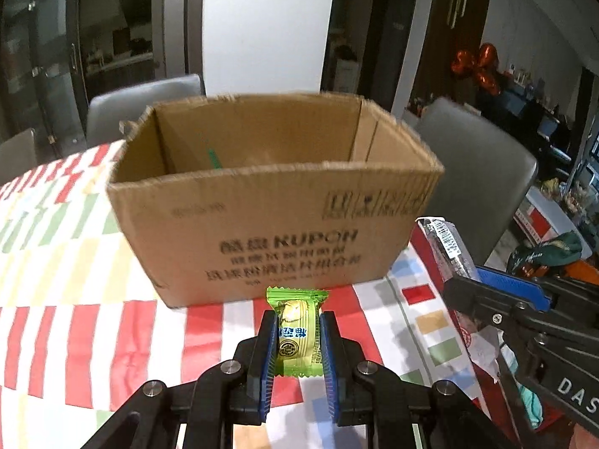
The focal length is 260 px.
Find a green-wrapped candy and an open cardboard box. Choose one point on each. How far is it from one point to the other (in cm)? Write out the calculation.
Green-wrapped candy: pixel (296, 329), depth ≈ 11.3 cm
Open cardboard box: pixel (260, 202), depth ≈ 15.0 cm
Difference in the image plane ≈ 6.8 cm
Depth difference = 15.0 − 11.3 = 3.7 cm
Total distance = √(difference in the image plane² + depth difference²) = √(6.8² + 3.7²) = 7.7 cm
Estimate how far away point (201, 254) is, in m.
0.176
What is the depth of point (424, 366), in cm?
21.4
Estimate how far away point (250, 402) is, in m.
0.068
